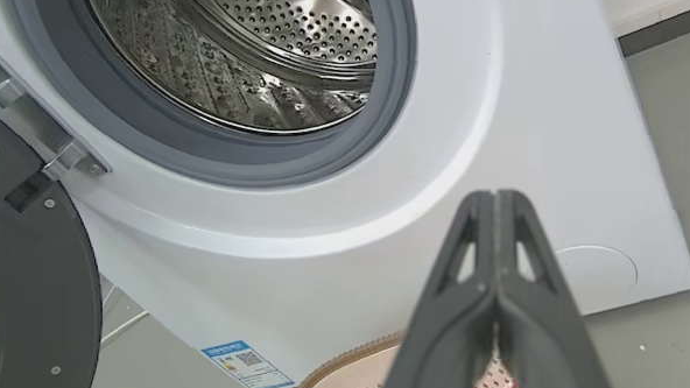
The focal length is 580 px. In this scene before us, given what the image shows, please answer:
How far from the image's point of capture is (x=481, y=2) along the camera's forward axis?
1.422 feet

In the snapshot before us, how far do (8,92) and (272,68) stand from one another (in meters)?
0.386

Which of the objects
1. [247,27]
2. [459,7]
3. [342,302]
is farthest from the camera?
[247,27]

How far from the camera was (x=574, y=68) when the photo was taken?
1.420 ft

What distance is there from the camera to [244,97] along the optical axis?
0.879 meters

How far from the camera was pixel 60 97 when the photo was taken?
0.606 metres

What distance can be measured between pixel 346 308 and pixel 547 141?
1.058 ft

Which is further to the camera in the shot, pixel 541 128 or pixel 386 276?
pixel 386 276

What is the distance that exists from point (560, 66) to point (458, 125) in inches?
4.36

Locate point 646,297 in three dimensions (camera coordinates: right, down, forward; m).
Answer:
(0.327, 0.117, 0.587)

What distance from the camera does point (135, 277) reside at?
733 mm

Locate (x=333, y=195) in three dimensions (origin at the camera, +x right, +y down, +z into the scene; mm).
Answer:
(-11, 1, 602)

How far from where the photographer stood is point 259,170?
611 mm

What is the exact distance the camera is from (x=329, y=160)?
57.4 centimetres

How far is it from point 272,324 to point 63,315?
221mm

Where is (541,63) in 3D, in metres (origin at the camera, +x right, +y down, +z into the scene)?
(0.153, -0.104, 0.437)

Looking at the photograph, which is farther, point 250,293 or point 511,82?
point 250,293

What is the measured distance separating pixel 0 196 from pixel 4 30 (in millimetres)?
144

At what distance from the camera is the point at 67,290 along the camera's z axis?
61.2 centimetres

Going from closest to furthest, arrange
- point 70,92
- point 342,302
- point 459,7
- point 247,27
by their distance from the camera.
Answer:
point 459,7
point 70,92
point 342,302
point 247,27

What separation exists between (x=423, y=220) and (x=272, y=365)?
1.145 feet

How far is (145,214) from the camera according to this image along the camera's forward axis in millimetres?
679

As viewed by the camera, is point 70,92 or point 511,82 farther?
point 70,92
